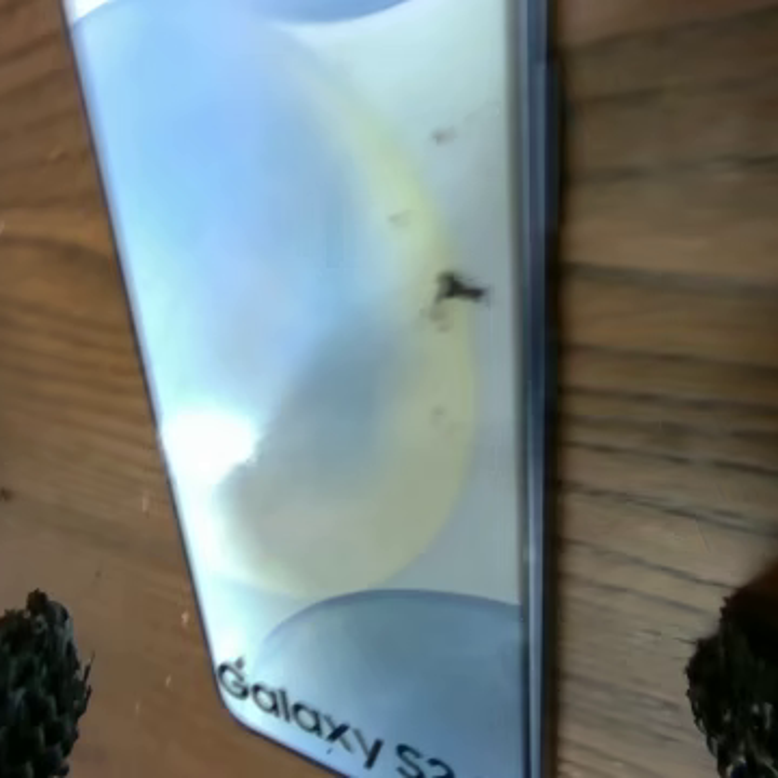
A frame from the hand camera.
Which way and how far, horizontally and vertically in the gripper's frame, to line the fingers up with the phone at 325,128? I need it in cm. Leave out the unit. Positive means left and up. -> (1.1, 6.4)
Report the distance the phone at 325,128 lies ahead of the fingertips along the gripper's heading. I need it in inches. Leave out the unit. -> 0.9
